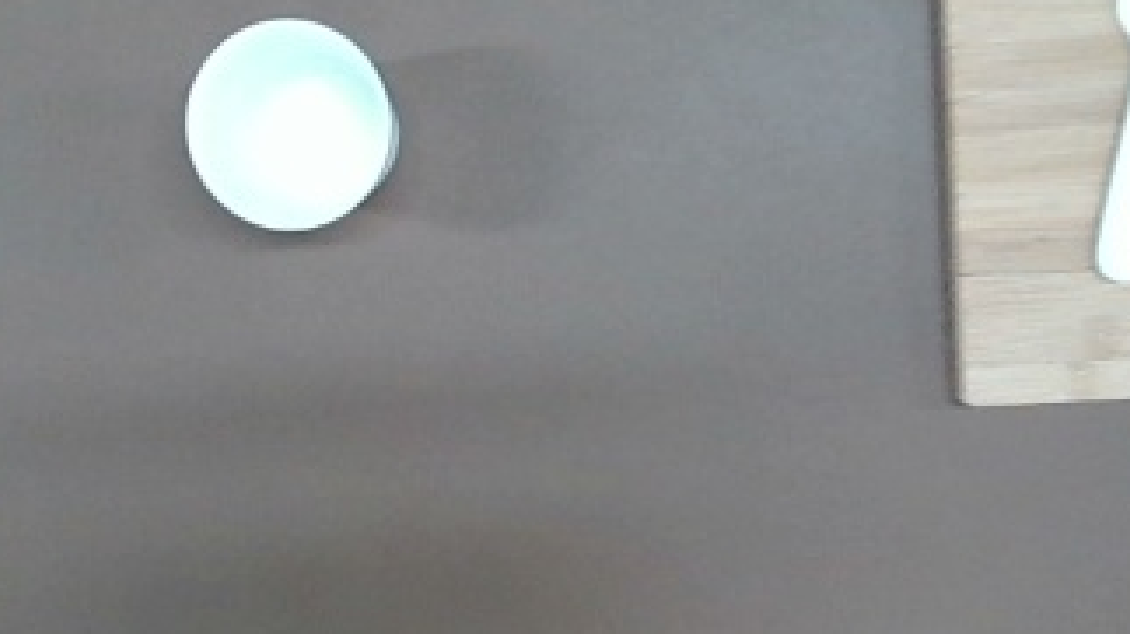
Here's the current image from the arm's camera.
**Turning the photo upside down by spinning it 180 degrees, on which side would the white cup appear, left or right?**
right

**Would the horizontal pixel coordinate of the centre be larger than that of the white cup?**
yes

